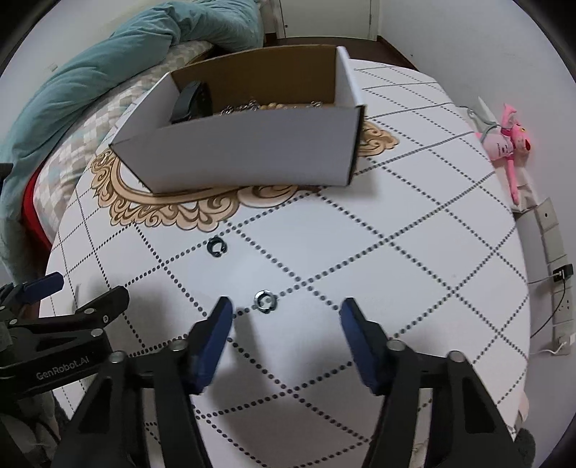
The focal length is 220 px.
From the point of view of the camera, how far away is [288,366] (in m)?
0.118

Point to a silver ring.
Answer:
(266, 301)

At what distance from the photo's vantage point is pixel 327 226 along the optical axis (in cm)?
14.9

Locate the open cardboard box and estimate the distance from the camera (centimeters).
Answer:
(251, 150), 13.1 centimeters

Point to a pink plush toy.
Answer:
[507,140]

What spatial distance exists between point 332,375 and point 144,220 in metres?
0.193

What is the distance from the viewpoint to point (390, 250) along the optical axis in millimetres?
137

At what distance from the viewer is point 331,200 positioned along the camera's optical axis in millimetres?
156

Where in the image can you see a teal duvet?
[107,54]

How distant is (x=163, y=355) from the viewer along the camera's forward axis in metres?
0.065

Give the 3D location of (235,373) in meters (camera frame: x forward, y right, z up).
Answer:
(0.118, -0.031, -0.080)

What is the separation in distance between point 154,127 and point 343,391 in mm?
258

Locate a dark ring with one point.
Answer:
(216, 248)

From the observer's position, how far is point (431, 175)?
15.6cm

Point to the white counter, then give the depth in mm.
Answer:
[395,252], 136 mm

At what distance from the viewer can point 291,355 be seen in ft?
0.394

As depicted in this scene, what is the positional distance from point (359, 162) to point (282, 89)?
0.376 feet

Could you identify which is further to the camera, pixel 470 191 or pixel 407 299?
pixel 470 191

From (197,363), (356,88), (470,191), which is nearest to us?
(197,363)

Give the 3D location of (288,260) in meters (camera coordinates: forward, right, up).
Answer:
(0.143, 0.001, -0.010)

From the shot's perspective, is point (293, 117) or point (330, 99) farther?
point (330, 99)

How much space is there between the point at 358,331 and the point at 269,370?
0.065 meters

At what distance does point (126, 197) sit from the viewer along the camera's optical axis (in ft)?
0.610
